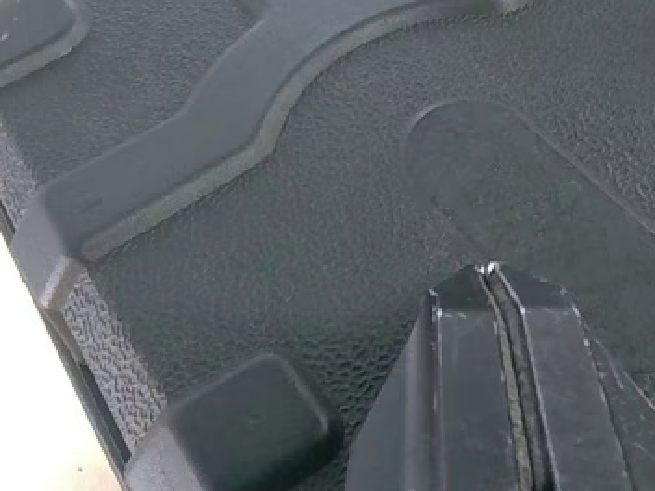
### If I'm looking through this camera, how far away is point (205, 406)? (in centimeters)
Around 10.6 centimeters.

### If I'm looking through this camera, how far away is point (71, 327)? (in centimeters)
Around 13.4 centimeters.

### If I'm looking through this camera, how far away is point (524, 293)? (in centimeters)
Around 10.6 centimeters.

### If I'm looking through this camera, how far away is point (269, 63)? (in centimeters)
Around 14.5 centimeters.

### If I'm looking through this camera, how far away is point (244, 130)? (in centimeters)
Around 13.6 centimeters.

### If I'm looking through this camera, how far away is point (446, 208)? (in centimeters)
Around 12.1 centimeters.

